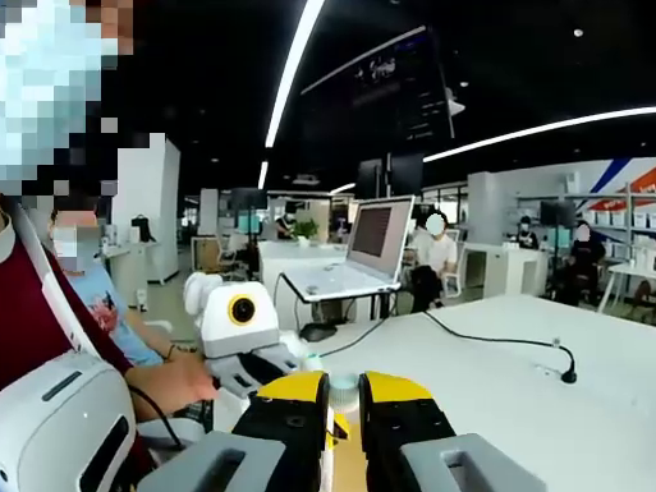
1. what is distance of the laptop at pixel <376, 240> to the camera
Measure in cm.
About 82.7 centimeters from the camera.
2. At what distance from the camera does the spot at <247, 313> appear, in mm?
It's about 227 millimeters away.
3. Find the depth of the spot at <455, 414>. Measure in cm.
The camera is 31.7 centimeters from the spot at <455, 414>.
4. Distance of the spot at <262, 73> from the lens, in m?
The camera is 2.707 meters from the spot at <262, 73>.
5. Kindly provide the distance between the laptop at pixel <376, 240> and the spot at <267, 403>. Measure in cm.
Looks like 77.1 centimeters.
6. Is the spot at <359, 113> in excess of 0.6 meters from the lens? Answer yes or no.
Yes
